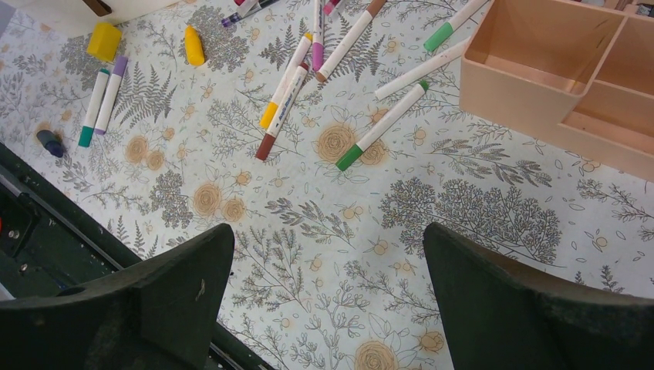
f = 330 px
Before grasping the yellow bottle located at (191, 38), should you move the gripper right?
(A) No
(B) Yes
(A) No
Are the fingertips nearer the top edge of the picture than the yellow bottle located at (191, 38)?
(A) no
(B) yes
(A) no
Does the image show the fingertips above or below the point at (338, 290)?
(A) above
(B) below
(A) above
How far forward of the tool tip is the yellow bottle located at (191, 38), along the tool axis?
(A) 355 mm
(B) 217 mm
(A) 355 mm
